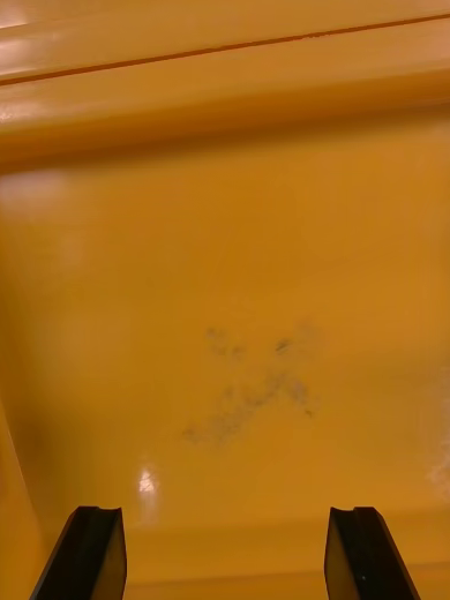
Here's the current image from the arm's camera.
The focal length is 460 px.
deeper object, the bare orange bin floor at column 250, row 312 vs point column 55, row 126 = bare orange bin floor at column 250, row 312
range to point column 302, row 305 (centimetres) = 23
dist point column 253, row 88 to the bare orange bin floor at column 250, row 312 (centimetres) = 12
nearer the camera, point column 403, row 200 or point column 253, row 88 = point column 253, row 88
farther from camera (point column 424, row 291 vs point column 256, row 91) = point column 424, row 291
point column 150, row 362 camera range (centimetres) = 25
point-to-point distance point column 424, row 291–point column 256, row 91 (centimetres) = 14
